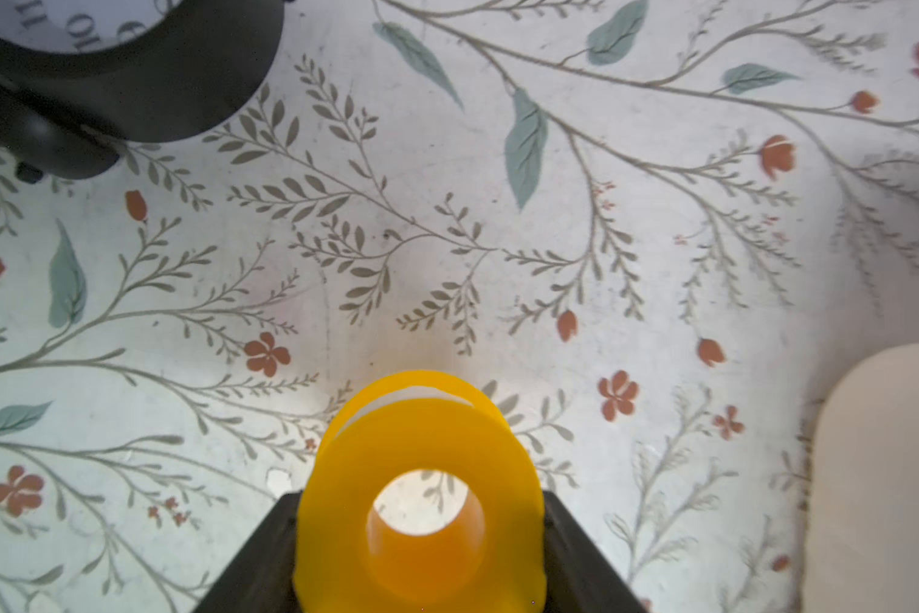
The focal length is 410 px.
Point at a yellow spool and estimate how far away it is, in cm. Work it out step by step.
Pixel: (392, 591)
Opposite edges: (298, 510), (543, 510)
Size in the image = 543 − 298 = 245 px
Real size ≈ 4.6 cm
Depth = focal length × real size ÷ size in the image = 410 × 4.6 ÷ 245 = 7.7 cm
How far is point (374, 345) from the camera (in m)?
0.141
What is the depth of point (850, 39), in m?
0.151
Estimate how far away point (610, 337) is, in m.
0.148
